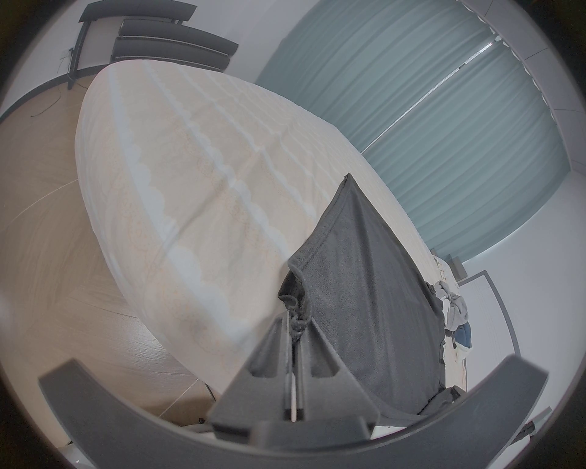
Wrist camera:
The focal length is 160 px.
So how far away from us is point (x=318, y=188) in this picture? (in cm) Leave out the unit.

24.9

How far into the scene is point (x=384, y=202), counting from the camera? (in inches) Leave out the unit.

24.2

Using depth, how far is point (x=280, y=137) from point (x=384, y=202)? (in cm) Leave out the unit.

54.5

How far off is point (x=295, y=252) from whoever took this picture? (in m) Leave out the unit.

0.147

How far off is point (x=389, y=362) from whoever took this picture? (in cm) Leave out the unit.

13.7

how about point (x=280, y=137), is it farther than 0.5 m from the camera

no

